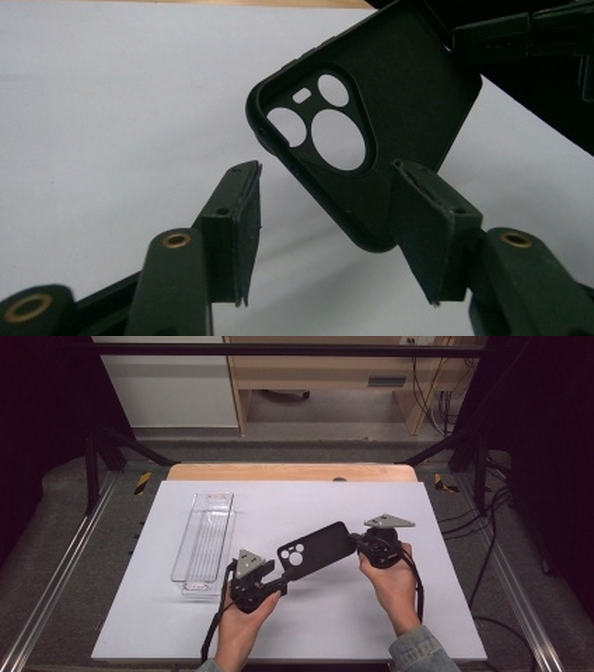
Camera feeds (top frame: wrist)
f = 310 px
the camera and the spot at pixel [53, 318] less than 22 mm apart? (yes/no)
no
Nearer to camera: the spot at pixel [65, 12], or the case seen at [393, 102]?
the case seen at [393, 102]
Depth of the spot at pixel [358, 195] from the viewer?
12.9 cm
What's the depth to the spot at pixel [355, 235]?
12.5 cm
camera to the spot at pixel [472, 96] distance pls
20.2 cm
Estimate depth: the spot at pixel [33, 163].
19.1 cm
